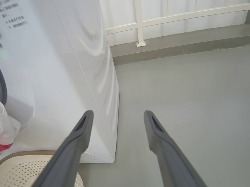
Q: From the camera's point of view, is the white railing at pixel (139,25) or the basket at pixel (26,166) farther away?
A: the white railing
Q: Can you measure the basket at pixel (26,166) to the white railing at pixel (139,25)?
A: ~1024 millimetres
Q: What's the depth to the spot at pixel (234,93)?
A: ~606 millimetres
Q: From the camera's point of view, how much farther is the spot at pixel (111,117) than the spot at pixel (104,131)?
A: ~109 millimetres
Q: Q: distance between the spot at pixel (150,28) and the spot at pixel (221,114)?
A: ~820 millimetres
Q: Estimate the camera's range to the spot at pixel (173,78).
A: ~767 millimetres
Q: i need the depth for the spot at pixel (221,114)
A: ~536 millimetres
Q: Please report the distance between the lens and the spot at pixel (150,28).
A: ~1048 millimetres
